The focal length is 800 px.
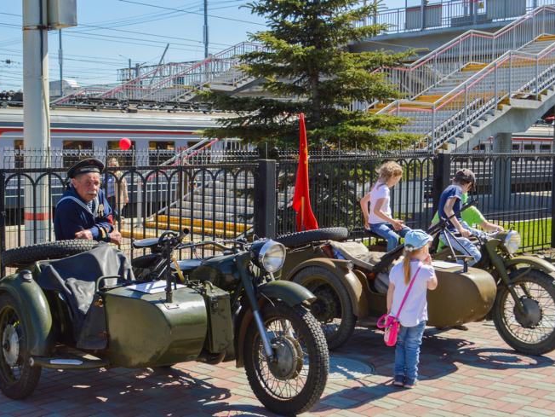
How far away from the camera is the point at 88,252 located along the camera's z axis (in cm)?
555

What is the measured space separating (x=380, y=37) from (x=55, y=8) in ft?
82.3

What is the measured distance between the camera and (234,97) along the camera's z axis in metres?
13.8

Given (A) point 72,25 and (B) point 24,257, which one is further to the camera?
(A) point 72,25

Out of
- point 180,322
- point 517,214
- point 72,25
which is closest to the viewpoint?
point 180,322

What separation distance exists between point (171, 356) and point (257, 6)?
10.1m

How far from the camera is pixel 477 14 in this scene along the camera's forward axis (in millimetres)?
30844

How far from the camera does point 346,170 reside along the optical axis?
399 inches

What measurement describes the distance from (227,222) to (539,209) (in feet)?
19.5

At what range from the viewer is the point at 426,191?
35.5ft

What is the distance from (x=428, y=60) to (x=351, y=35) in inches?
412

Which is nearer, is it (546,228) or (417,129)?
(546,228)

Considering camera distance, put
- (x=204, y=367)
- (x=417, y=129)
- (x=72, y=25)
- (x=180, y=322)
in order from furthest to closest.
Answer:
1. (x=417, y=129)
2. (x=72, y=25)
3. (x=204, y=367)
4. (x=180, y=322)

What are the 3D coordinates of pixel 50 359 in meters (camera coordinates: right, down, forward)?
(-1.49, 0.99, 5.29)

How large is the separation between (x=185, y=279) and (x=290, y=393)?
1.04 m

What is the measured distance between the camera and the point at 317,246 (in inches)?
293

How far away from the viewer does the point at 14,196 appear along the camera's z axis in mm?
8164

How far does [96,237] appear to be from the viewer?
245 inches

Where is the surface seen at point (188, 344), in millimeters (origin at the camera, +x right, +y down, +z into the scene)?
(-558, 849, 5035)

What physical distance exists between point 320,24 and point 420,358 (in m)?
8.35

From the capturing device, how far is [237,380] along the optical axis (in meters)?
6.11

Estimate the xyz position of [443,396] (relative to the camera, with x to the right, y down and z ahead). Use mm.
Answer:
(1182, 1337, 5734)
